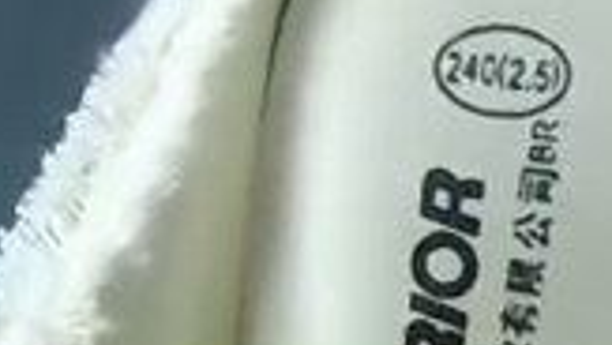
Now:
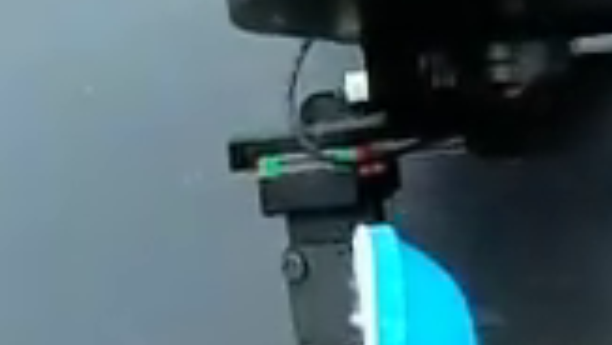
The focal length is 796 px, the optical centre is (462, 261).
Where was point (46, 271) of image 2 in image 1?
out of view
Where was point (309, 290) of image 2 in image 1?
out of view
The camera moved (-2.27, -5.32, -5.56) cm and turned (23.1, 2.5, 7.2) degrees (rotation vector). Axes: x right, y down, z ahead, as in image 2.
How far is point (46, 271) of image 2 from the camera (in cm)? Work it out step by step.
Same point in image 1: out of view, so can't triangulate
Depth by eye ≈ 23.6 cm
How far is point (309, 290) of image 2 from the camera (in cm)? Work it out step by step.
Same point in image 1: out of view, so can't triangulate
Depth by eye ≈ 16.6 cm
